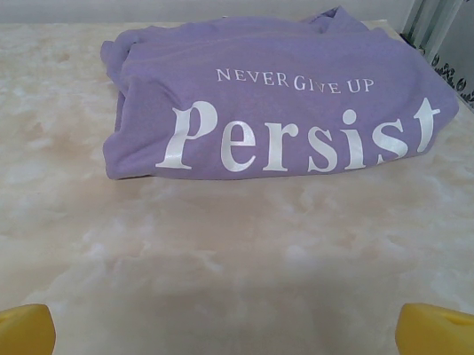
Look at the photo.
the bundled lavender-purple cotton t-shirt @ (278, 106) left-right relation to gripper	right
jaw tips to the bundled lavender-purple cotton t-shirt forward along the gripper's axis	16.5 centimeters
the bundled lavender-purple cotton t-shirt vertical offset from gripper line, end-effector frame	2.1 centimeters up
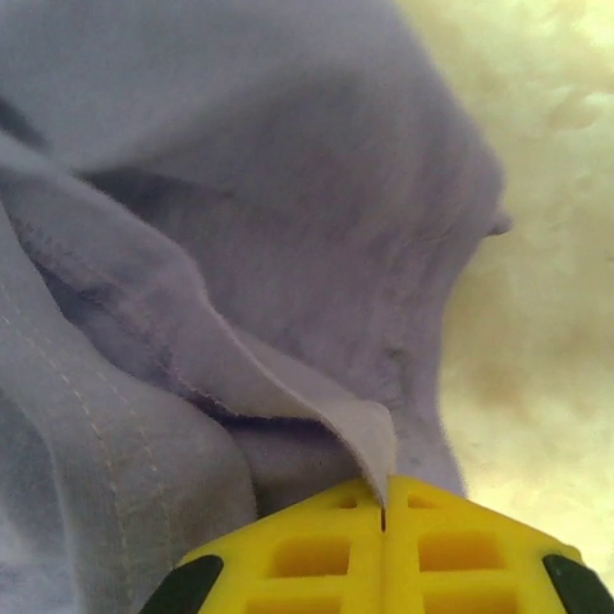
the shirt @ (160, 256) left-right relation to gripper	left
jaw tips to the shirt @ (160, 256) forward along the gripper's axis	5.0 centimeters
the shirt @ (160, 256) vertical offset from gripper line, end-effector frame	3.1 centimeters up
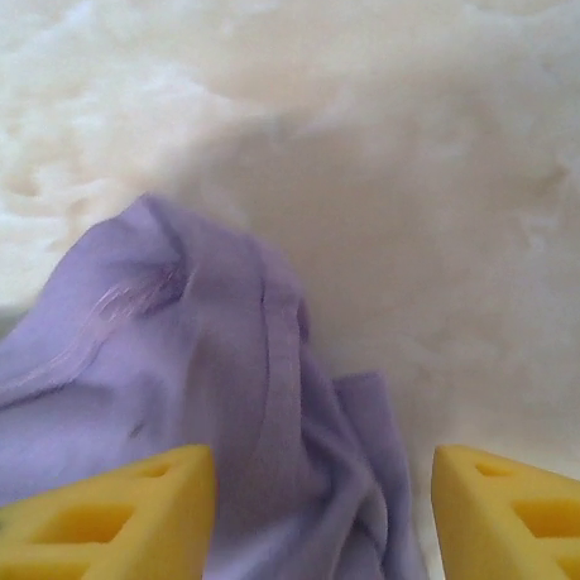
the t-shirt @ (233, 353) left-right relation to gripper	left
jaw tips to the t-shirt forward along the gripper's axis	3.1 centimeters
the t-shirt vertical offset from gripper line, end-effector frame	0.5 centimeters up
